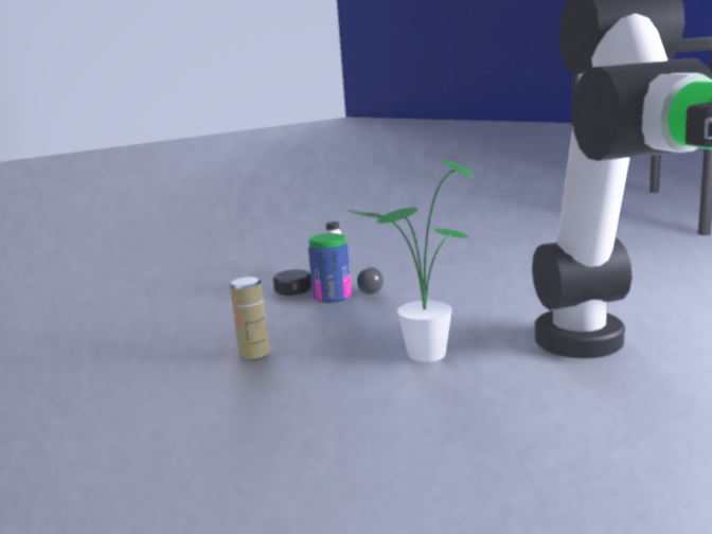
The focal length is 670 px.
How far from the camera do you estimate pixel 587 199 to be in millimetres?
970

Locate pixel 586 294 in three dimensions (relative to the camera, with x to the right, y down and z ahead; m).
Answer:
(0.350, 0.041, 1.028)

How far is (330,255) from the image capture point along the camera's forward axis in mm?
1342

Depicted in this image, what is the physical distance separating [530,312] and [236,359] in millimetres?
542

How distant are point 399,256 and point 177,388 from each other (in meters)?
0.763

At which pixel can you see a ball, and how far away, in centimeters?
[370,280], 137.6 centimeters

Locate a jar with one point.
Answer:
(330, 267)

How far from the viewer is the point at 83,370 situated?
3.731 feet

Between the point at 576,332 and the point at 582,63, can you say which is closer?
the point at 582,63

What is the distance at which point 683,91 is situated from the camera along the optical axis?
0.687 meters

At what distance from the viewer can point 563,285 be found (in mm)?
1013

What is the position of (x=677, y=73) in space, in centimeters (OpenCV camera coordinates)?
(34.5, -20.8, 72.9)

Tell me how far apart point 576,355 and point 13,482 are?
0.808 metres

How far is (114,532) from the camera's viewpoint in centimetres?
71.7

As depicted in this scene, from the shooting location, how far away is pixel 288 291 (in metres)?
1.434

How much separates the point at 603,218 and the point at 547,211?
41.84 inches

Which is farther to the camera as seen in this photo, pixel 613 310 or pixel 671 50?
pixel 613 310

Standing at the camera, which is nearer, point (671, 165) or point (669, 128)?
point (669, 128)

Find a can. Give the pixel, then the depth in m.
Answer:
(291,282), 1.428 m

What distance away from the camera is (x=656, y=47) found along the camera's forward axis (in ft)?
2.602
